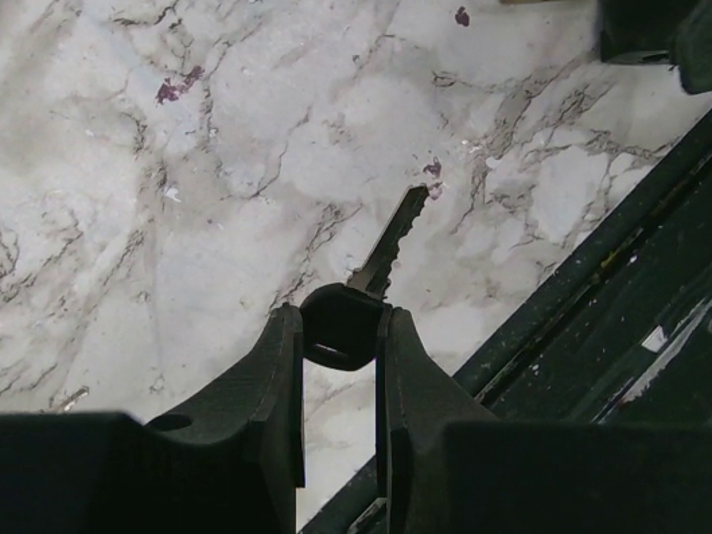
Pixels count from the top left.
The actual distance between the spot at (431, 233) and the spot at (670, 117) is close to 16 centimetres.
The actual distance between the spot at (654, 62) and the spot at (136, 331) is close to 31 centimetres.
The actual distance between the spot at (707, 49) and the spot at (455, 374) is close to 23 centimetres.
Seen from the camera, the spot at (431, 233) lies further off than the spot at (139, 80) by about 4 centimetres.
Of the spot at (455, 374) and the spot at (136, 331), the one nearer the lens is the spot at (136, 331).
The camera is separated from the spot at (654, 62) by 28 centimetres.
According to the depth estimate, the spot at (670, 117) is 30 centimetres from the camera.
